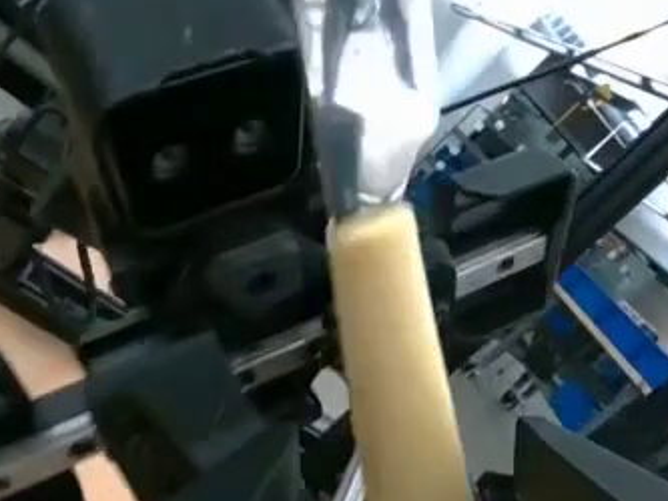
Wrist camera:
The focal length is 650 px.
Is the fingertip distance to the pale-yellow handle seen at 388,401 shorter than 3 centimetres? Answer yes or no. yes
